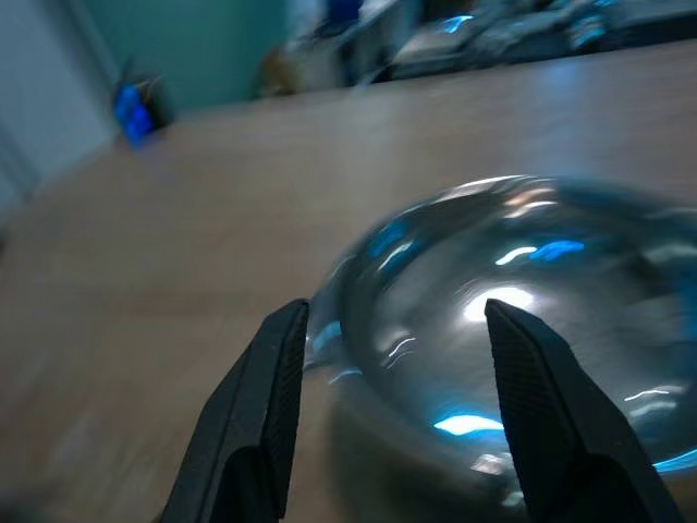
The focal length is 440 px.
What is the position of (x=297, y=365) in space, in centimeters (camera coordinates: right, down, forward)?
(-1.0, 2.3, 9.3)

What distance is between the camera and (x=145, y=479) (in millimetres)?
194

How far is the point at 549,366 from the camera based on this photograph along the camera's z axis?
7.9 cm

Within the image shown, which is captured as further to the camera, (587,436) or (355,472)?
(355,472)

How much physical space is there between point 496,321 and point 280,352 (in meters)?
0.051

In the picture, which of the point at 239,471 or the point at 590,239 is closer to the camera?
the point at 239,471

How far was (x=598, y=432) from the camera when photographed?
0.223 ft

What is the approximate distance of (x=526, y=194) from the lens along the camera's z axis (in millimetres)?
204

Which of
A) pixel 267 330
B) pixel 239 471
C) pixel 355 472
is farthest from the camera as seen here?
pixel 355 472

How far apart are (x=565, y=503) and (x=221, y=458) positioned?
0.184 feet

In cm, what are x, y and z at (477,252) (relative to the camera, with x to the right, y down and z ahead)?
(6.1, -0.2, 20.8)

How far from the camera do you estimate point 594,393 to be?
0.075m

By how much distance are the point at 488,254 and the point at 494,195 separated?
28 millimetres

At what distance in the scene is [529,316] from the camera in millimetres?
95

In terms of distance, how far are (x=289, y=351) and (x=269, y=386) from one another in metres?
0.011

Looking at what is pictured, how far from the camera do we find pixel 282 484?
7.7 centimetres

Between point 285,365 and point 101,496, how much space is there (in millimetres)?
166

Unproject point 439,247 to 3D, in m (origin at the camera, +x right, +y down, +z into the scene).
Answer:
(0.044, -0.004, 0.212)

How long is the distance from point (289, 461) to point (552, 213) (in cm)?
16.5

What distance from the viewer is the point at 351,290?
0.194m

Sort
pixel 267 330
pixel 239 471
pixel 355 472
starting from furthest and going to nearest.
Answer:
pixel 355 472 > pixel 267 330 > pixel 239 471

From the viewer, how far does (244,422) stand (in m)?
0.069

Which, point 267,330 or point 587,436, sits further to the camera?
point 267,330
